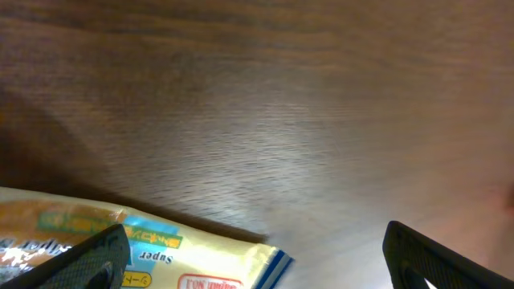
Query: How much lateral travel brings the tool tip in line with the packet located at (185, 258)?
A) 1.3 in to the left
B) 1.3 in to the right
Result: A) 1.3 in to the left
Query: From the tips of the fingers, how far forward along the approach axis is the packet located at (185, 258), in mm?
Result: 13 mm.
